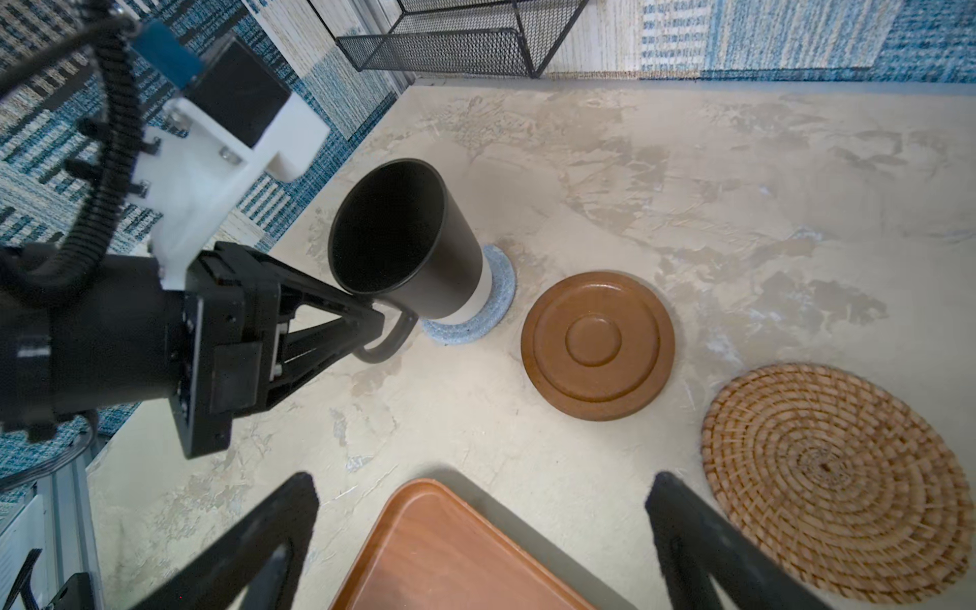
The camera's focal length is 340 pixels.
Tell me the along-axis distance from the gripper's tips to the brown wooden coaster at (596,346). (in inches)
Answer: around 6.0 inches
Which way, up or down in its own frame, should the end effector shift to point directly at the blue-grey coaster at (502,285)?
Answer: down
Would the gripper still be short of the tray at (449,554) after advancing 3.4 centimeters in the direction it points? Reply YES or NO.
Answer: YES
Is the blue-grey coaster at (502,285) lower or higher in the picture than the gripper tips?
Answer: higher
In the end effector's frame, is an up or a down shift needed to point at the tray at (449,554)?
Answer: down
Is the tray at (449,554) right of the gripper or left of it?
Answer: left
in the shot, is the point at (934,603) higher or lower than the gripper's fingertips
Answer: lower
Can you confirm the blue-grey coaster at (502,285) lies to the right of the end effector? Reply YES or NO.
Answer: YES
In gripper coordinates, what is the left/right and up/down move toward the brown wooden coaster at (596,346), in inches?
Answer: right: 3.5 inches / down: 2.2 inches
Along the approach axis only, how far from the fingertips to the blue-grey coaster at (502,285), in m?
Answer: around 0.226 meters
